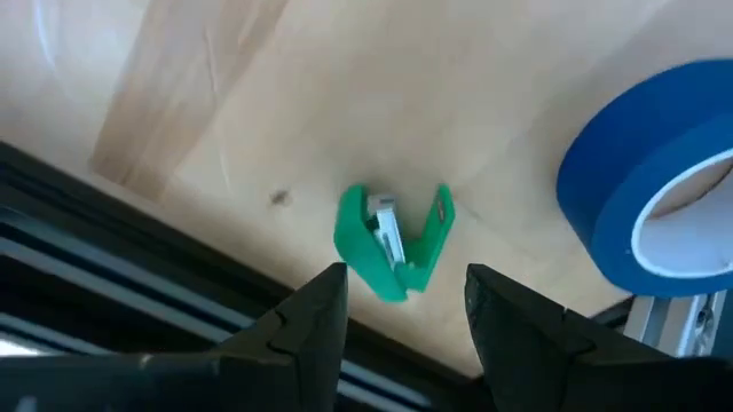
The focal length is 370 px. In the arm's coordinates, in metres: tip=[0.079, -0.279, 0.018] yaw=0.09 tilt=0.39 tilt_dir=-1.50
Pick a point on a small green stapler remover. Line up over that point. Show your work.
Small green stapler remover: pixel (394, 239)
Spot straight below the gripper: (402, 256)
Gap right in the picture ≈ -0.003 m
Gap up in the picture ≈ 0.005 m
Picture right, in the arm's axes = (cos(yaw), sin(yaw)) = (cos(0.09), sin(0.09)) = (0.996, 0.090)
Picture up, in the arm's axes = (-sin(yaw), cos(yaw)) = (-0.090, 0.996)
Move = gap right × picture right + gap up × picture up = -0.003 × (0.996, 0.090) + 0.005 × (-0.090, 0.996) = (-0.003, 0.005) m
Goal = tip + move = (0.079, -0.279) + (-0.003, 0.005) = (0.076, -0.274) m
Distance to move = √((-0.003)² + 0.005²) = 0.006 m
Lined up before moving (within 0.02 m)? 0.006 < 0.02, so yes
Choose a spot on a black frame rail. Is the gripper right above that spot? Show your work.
Black frame rail: pixel (136, 263)
Spot straight below the gripper: (402, 256)
Gap right in the picture ≈ -0.088 m
Gap up in the picture ≈ -0.008 m
Picture right, in the arm's axes = (cos(yaw), sin(yaw)) = (cos(0.09), sin(0.09)) = (0.996, 0.090)
Picture up, in the arm's axes = (-sin(yaw), cos(yaw)) = (-0.090, 0.996)
Move = gap right × picture right + gap up × picture up = -0.088 × (0.996, 0.090) + (-0.008) × (-0.090, 0.996) = (-0.087, -0.016) m
Goal = tip + move = (0.079, -0.279) + (-0.087, -0.016) = (-0.008, -0.295) m
Distance to move = √((-0.087)² + (-0.016)²) = 0.088 m
Lined up (within 0.02 m)? 0.088 ≥ 0.02, so no
